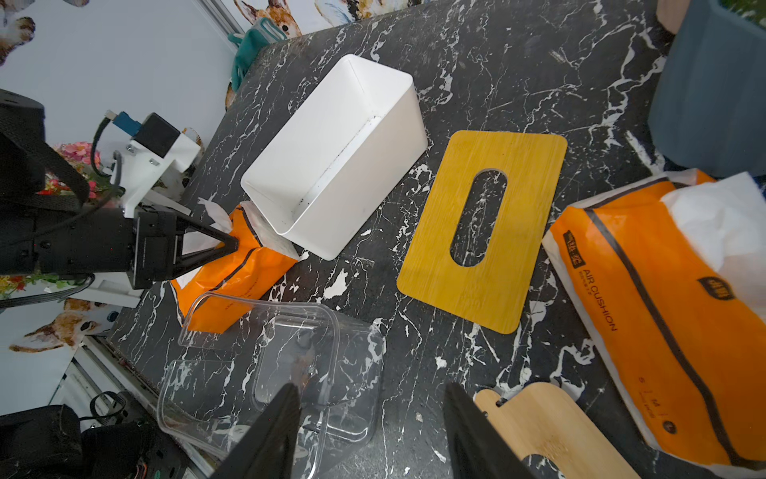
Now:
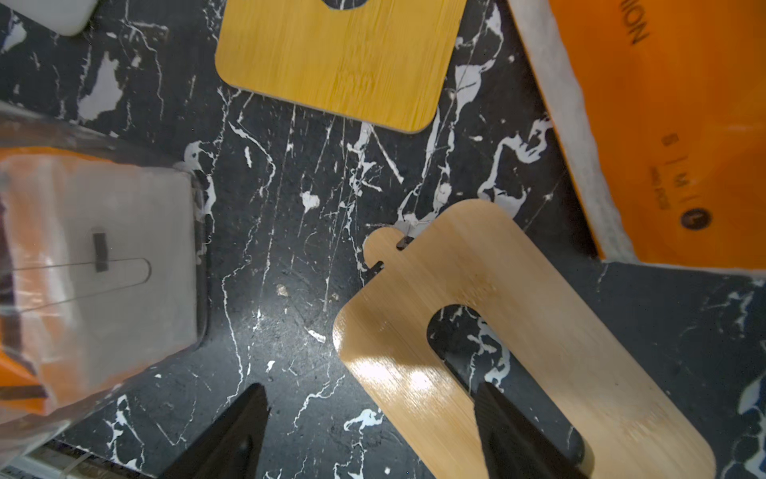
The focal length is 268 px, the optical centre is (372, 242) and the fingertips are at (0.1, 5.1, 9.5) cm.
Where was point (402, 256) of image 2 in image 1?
[500, 411]
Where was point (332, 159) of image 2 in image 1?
[455, 340]
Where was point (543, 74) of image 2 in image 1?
[582, 317]
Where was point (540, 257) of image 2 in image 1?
[599, 433]
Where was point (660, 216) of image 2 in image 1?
[652, 421]
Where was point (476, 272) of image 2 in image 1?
[552, 434]
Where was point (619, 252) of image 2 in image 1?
[651, 439]
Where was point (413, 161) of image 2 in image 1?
[505, 350]
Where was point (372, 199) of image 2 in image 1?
[479, 369]
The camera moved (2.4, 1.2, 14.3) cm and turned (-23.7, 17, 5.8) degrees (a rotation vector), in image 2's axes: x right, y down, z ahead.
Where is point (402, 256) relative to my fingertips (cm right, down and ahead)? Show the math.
In image 1: (500, 411)
Lens distortion: small, but non-square pixels can throw off triangulation
Depth ≈ 14.0 cm
Right of the camera = (x − centre x) × depth / focal length = (402 − 372) × 14.0 / 268 = 1.6 cm
Down from the camera = (y − centre y) × depth / focal length = (256 − 242) × 14.0 / 268 = 0.7 cm
From the fingertips = (right, down, depth) − fingertips = (1.6, 0.7, 14.0) − (0.1, 5.1, 9.5) = (1.5, -4.4, 4.5) cm
Between the fingers? no
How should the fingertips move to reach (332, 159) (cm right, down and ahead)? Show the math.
In image 1: (455, 340)
Lens distortion: small, but non-square pixels can throw off triangulation
Depth ≈ 14.8 cm
Right of the camera ≈ -2.2 cm
Down from the camera ≈ -4.3 cm
From the fingertips = (right, down, depth) − fingertips = (-2.2, -4.3, 14.8) − (0.1, 5.1, 9.5) = (-2.3, -9.4, 5.3) cm
Between the fingers? no
